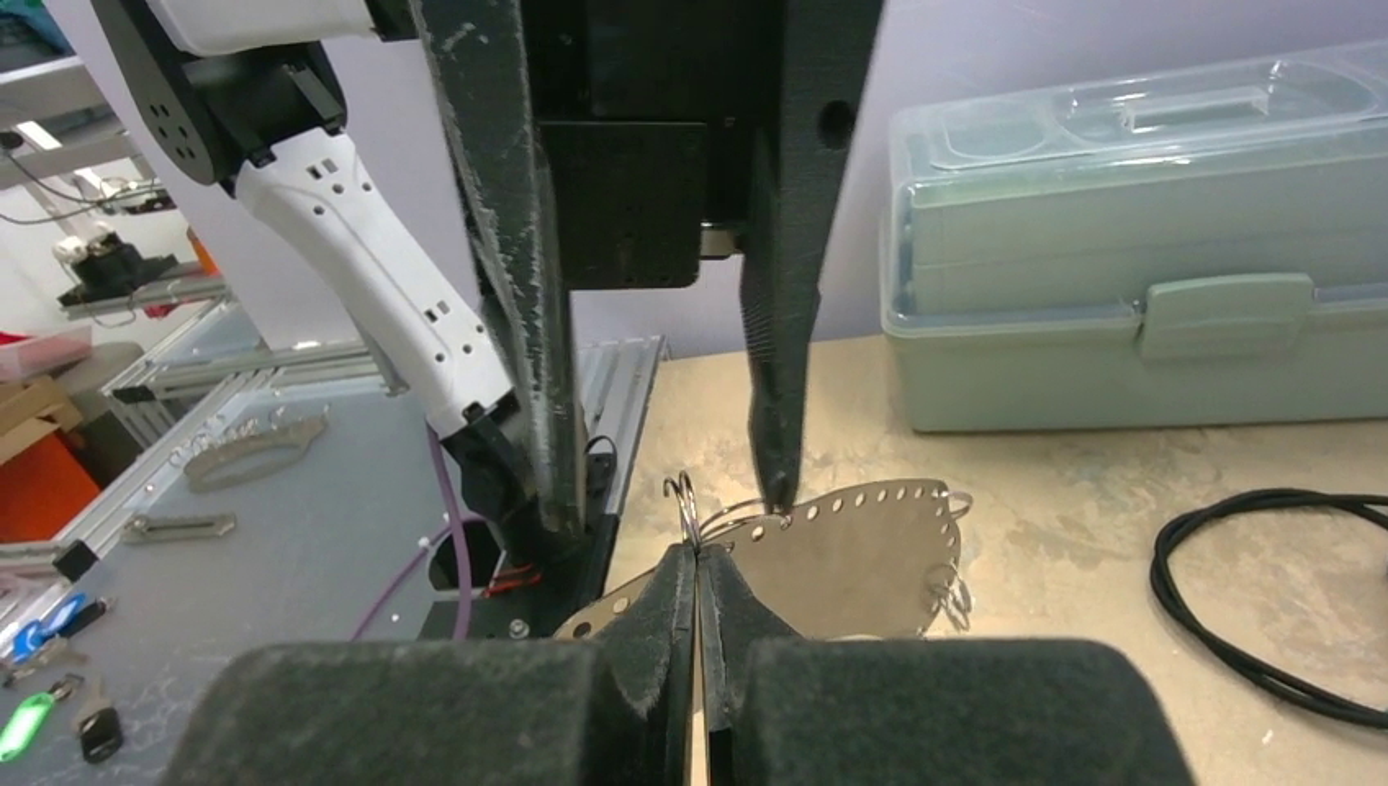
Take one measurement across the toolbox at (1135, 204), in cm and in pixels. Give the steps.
Physical span ≈ 26.2 cm
Opposite edges: (1131, 78), (1144, 425)
Apparent span = √((1144 - 1131)² + (425 - 78)²) = 347 px
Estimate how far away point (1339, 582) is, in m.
0.412
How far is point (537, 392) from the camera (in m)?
0.141
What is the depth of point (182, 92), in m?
0.368
